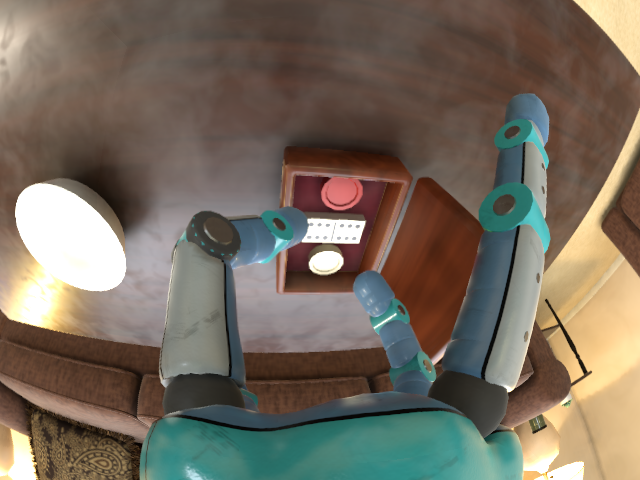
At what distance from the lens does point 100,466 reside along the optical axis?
1.742ft

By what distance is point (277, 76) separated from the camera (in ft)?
0.503

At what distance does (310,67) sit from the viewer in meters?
0.152

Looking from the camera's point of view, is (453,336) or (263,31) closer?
(453,336)

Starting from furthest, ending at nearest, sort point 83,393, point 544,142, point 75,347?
point 75,347, point 83,393, point 544,142

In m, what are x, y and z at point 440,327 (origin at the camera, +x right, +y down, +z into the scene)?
(0.081, 0.059, 0.174)

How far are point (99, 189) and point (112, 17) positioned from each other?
13.4 centimetres

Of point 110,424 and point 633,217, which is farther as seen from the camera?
point 633,217

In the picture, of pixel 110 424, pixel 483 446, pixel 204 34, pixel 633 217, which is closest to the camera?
pixel 483 446

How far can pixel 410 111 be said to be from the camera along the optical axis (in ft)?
0.582

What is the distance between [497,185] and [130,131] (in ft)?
0.690

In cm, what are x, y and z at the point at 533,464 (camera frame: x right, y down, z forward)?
(111.2, 116.9, 85.2)

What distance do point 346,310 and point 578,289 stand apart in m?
2.244

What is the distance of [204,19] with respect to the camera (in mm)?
121

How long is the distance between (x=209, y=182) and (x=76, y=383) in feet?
2.565

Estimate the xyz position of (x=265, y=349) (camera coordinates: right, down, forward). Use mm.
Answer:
(-77, 155, 378)

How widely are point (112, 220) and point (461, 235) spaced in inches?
9.20

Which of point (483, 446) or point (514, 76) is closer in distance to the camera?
point (483, 446)

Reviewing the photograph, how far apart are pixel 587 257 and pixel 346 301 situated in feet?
6.028

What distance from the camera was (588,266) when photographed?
1287 millimetres

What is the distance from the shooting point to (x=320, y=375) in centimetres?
72.5

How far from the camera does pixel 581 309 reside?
165.1cm

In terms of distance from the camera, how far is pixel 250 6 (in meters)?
0.121
